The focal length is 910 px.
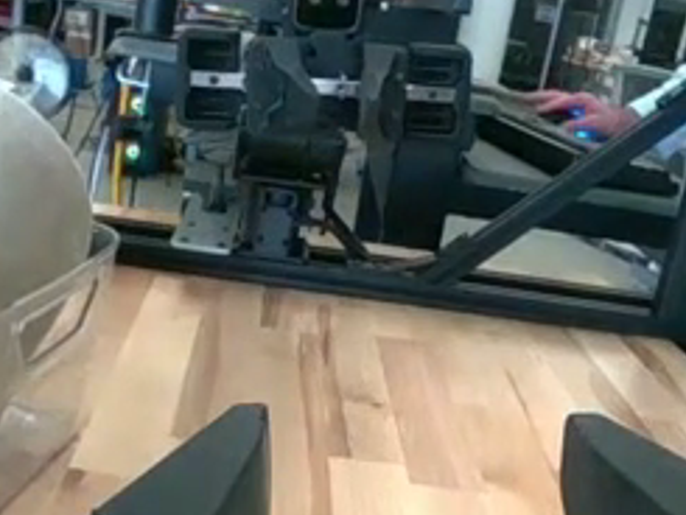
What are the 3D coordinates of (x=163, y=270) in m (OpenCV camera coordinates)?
(-0.121, 0.009, 0.612)

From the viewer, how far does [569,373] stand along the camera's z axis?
0.561 m

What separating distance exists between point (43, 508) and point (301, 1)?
1.102 feet

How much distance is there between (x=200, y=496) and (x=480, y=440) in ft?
1.324

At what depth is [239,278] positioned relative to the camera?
0.614m

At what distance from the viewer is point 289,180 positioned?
25.48 inches

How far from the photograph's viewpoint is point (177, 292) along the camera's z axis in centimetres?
57.7

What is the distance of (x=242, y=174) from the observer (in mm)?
638

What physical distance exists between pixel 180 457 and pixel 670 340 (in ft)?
2.025

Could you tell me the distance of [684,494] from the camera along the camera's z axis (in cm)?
8.2

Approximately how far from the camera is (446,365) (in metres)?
0.545

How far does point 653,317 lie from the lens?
0.656 metres

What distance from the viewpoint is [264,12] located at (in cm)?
57.2

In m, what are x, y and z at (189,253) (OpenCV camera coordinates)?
(-0.106, -0.003, 0.624)

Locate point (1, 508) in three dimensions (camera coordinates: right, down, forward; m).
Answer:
(-0.135, 0.099, 0.354)
